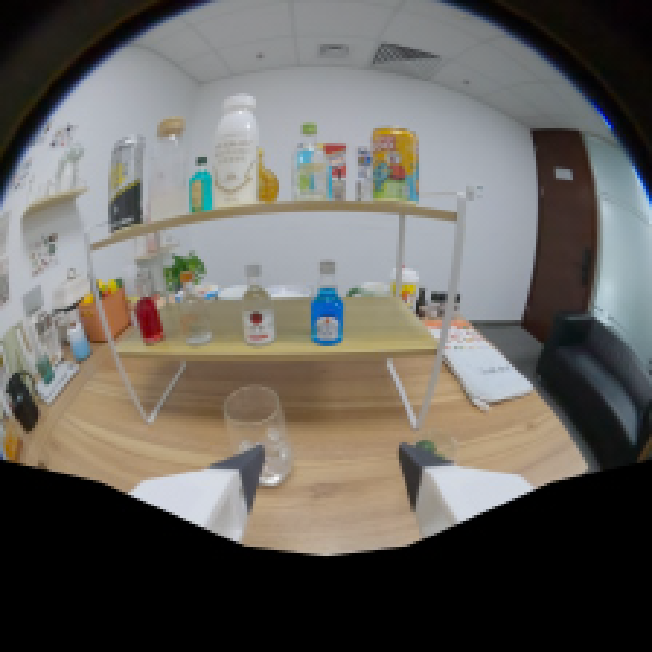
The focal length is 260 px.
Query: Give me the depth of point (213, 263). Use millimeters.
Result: Roughly 2026 millimeters
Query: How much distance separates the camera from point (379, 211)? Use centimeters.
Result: Roughly 22.9 centimeters
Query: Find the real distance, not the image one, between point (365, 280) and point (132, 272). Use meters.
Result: Roughly 1.825 meters
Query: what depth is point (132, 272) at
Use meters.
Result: Roughly 0.647 meters
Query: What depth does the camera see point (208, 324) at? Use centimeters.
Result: Roughly 31.4 centimeters
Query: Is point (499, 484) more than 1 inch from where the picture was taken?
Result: Yes
